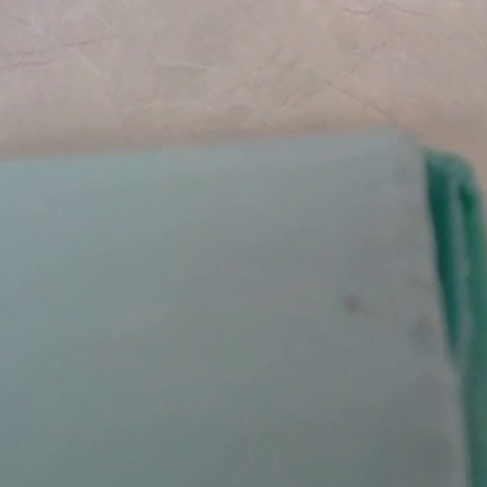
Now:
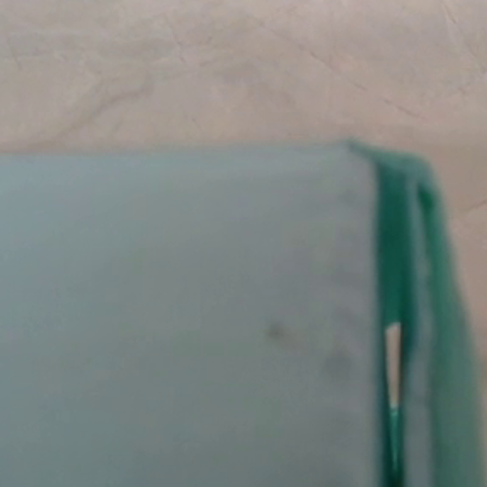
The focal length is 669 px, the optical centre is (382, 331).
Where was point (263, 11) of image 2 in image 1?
[330, 71]
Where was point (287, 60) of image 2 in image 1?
[353, 114]
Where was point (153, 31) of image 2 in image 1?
[237, 97]
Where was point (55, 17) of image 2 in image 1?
[155, 92]
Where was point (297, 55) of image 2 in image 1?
[361, 109]
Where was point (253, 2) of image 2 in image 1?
[321, 64]
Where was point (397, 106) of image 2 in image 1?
[451, 149]
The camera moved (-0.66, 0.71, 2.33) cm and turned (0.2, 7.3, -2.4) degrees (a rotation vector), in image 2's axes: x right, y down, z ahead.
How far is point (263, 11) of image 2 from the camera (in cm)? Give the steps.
Match in image 1: (330, 71)
Lens distortion: small
With the camera's turn undone = (330, 71) rotated by (-0.2, -7.3, 2.4) degrees = (254, 65)
Parallax in y = 65 - 11 = 54 px
Pixels from centre = 65 - 331 = -266 px
Depth = (focal length · move down - pixels from centre · move ahead) / parallax = (669 · 0.71 - (-266) · 2.33) / 54 = (474.99 - (-619.78)) / 54 = 1094.77 / 54 = 20.3 cm
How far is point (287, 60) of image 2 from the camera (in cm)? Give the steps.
Match in image 1: (353, 114)
Lens distortion: small
With the camera's turn undone = (353, 114) rotated by (-0.2, -7.3, 2.4) degrees = (276, 111)
Parallax in y = 111 - 60 = 51 px
Pixels from centre = 111 - 331 = -220 px
Depth = (focal length · move down - pixels from centre · move ahead) / parallax = (669 · 0.71 - (-220) · 2.33) / 51 = (474.99 - (-512.6)) / 51 = 987.59 / 51 = 19.4 cm
